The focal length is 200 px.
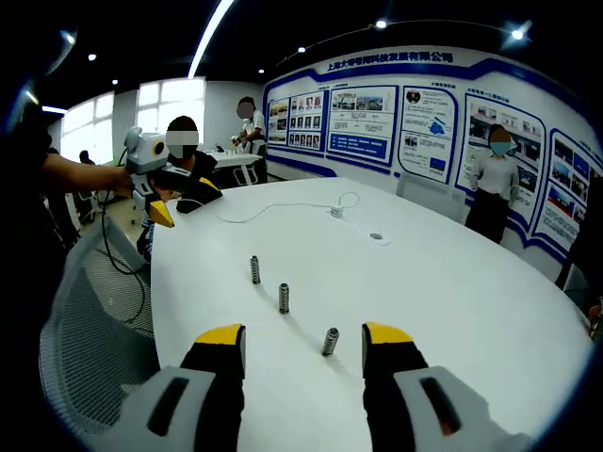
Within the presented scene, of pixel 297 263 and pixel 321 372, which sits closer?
pixel 321 372

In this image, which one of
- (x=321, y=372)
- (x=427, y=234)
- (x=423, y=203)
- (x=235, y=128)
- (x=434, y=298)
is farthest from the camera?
(x=235, y=128)

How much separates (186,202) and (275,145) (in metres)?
4.034

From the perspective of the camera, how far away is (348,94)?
228.5 centimetres

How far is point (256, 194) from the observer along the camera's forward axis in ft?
2.815

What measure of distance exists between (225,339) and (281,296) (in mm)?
213

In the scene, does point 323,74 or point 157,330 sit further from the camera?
point 323,74

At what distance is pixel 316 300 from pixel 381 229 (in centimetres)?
39.3

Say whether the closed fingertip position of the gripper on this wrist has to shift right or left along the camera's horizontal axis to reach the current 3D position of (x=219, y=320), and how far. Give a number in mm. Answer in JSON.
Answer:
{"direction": "left", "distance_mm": 141}

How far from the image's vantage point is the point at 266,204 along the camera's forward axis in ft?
2.452

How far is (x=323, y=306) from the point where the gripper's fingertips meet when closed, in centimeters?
21.0

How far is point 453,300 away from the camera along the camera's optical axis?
32.8 centimetres

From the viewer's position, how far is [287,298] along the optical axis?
297mm

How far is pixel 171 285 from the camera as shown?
1.049ft

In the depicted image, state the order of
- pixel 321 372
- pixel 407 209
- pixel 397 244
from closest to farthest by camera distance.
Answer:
pixel 321 372 < pixel 397 244 < pixel 407 209

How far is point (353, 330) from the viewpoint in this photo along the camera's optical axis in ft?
0.914

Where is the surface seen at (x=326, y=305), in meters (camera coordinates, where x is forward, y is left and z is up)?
(0.326, -0.037, -0.125)

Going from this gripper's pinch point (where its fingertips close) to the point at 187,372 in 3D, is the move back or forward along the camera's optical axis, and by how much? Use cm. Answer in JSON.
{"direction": "back", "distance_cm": 7.1}

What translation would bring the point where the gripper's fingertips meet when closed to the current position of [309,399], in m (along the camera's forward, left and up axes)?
(0.051, -0.001, -0.139)

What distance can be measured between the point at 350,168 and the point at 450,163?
1.444 meters

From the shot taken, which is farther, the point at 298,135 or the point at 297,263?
the point at 298,135

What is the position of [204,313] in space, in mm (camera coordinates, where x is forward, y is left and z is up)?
(280, 166, -132)

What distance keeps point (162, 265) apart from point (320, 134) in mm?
3163

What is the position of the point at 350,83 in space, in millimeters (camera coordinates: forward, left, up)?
(2190, -641, 2141)

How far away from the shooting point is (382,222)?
2.234ft

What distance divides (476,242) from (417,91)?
1.943 metres

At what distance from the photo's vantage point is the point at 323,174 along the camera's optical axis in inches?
126.65
